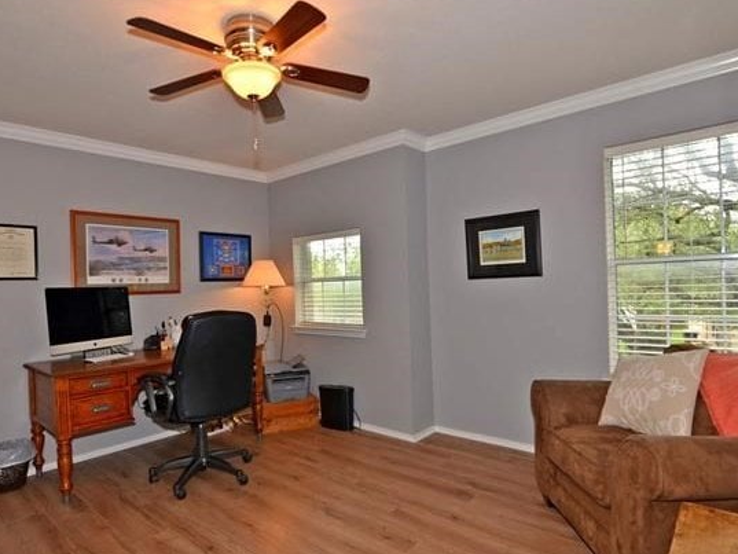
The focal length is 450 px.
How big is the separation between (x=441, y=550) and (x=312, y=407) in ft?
6.89

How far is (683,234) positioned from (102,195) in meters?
3.95

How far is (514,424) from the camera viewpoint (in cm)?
325

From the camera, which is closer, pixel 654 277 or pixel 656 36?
pixel 656 36

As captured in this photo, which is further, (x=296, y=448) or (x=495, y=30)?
(x=296, y=448)

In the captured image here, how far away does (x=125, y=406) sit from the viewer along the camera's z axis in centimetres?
289

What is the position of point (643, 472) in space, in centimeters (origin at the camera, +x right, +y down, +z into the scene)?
(97, 69, 160)

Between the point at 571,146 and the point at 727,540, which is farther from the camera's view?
the point at 571,146

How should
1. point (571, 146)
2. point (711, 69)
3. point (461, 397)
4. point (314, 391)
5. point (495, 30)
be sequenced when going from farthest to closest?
1. point (314, 391)
2. point (461, 397)
3. point (571, 146)
4. point (711, 69)
5. point (495, 30)

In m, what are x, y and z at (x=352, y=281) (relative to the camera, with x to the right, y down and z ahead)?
(-0.14, 0.04, 3.92)

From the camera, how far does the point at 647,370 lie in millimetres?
2218

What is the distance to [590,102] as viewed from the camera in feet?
9.44

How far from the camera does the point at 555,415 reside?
2.32m

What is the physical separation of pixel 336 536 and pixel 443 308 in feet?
6.36

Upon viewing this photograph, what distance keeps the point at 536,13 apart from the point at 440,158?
1720 millimetres

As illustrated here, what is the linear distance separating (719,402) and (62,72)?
11.4 feet

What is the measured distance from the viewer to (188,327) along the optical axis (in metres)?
2.59

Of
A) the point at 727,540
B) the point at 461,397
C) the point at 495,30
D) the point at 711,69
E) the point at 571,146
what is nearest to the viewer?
the point at 727,540

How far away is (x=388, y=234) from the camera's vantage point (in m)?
3.62

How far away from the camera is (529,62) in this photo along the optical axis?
2.40 meters

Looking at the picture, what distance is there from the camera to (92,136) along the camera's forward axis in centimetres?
330

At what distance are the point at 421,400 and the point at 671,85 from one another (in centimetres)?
264

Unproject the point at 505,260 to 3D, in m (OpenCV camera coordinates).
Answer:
(0.98, -0.12, 3.29)
